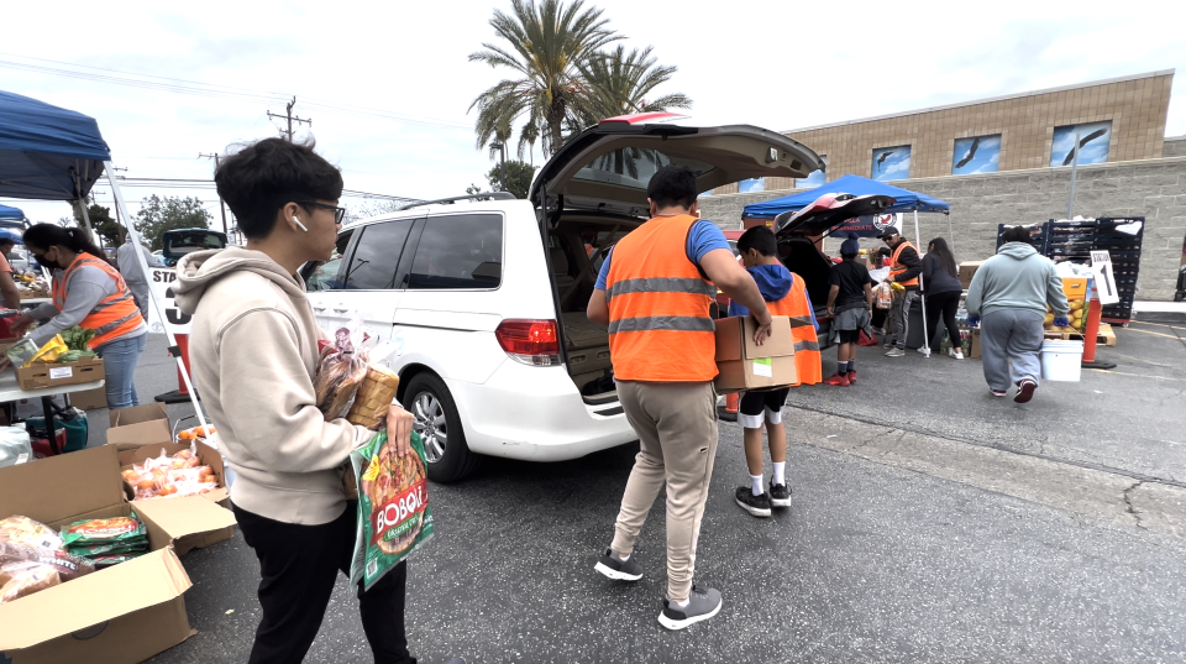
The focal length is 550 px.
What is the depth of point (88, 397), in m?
5.727
